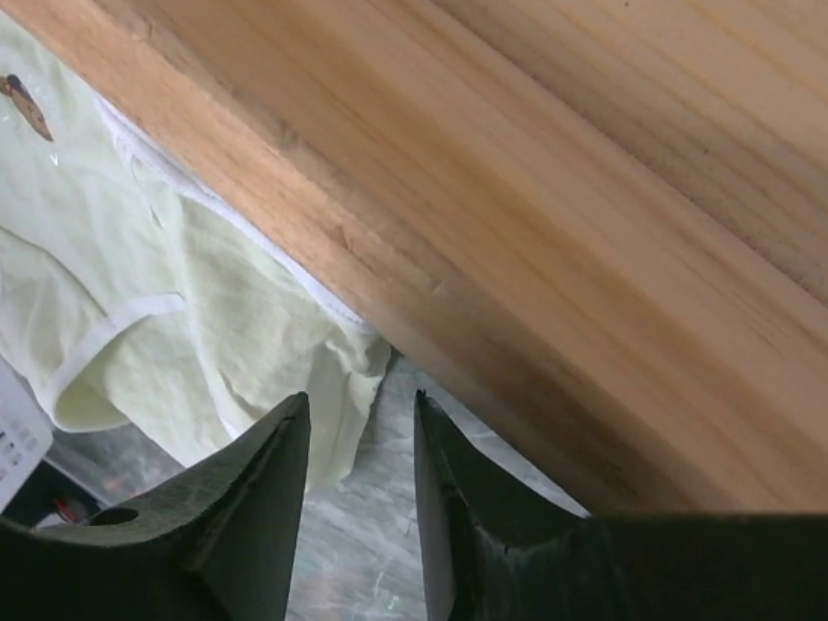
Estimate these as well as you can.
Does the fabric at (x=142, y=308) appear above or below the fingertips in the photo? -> Above.
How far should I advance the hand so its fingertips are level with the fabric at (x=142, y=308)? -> 0.067 m.
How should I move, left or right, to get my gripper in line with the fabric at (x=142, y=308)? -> Left.
